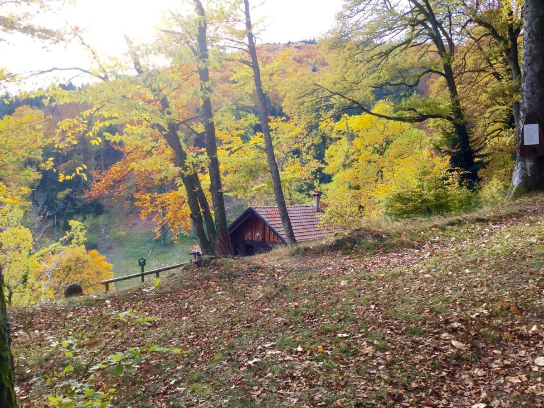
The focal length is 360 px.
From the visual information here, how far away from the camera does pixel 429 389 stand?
318 cm

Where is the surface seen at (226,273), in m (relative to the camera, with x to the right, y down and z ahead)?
(-1.08, 1.67, 8.54)

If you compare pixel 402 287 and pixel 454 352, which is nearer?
pixel 454 352

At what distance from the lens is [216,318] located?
243 inches

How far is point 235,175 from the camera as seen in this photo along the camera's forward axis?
13.3m

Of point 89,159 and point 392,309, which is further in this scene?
point 89,159

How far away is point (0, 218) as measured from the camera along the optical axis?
55.7 ft

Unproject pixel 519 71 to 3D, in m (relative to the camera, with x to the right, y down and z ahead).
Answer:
(8.44, -4.51, 12.18)

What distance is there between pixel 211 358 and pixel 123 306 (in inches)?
161

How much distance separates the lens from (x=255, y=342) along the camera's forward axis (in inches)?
187

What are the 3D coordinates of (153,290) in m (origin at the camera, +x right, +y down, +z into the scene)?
(-2.73, 2.00, 8.26)

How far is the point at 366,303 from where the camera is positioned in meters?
5.22

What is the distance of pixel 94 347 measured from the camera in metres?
5.88

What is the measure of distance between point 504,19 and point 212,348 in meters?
12.3

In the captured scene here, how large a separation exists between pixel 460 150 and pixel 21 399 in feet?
49.0

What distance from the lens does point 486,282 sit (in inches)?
193

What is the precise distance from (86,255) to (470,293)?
25.2 metres

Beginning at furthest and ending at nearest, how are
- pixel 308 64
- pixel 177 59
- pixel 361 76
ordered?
pixel 308 64 → pixel 361 76 → pixel 177 59

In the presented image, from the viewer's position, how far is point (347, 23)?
13531 mm

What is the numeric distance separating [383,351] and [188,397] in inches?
84.3

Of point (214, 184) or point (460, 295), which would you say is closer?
point (460, 295)

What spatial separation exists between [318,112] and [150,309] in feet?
33.0

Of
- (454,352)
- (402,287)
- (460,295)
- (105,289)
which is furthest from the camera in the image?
(105,289)
